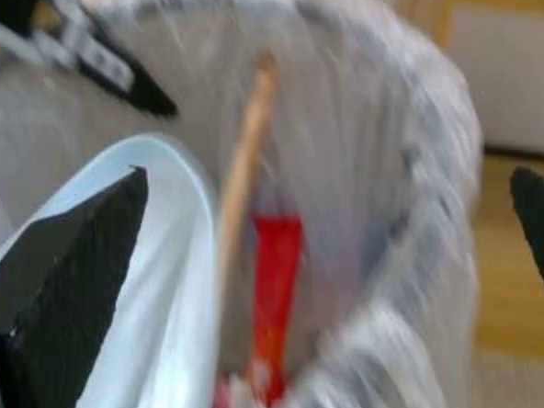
Measured from the camera, pixel (493, 183) is 84.7 centimetres away.
Measured from the camera, pixel (138, 5) is 23.2 centimetres away.
Measured from the camera, pixel (490, 73) is 101.3 centimetres away.
